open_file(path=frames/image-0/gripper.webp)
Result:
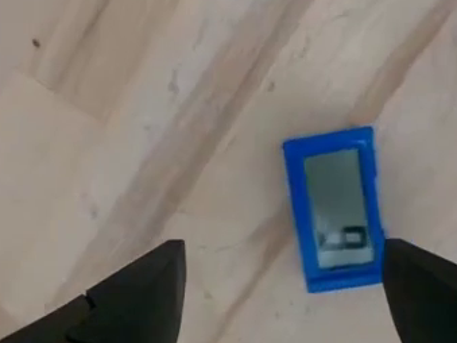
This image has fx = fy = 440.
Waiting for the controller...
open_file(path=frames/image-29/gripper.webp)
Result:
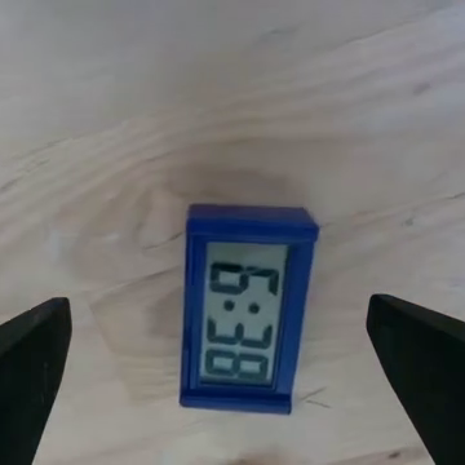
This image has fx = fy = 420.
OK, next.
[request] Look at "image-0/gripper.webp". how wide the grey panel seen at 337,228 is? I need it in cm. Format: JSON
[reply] {"answer_cm": 2.0}
